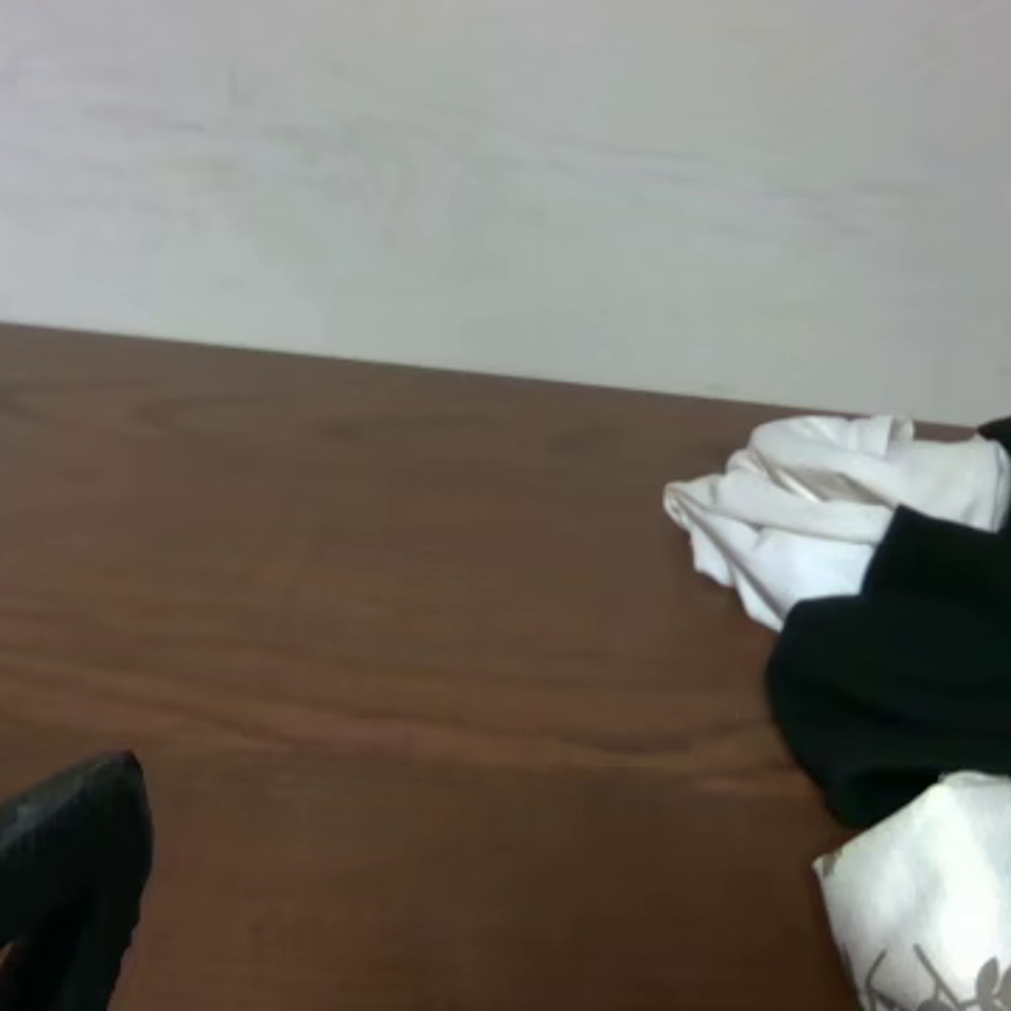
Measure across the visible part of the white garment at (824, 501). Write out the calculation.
True span ≈ 13.0 cm
Edge pixels: (693, 561), (957, 441)
Apparent span = √((957 − 693)² + (561 − 441)²) = 290 px
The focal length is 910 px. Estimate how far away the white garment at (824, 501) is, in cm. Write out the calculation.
Distance = focal length × true span / apparent span = 910 × 13.0 / 290 = 40.8 cm
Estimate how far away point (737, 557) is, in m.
0.414
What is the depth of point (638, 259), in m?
0.572
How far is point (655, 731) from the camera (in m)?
0.346
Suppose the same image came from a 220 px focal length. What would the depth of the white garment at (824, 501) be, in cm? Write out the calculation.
Distance = focal length × true span / apparent span = 220 × 13.0 / 290 = 9.9 cm
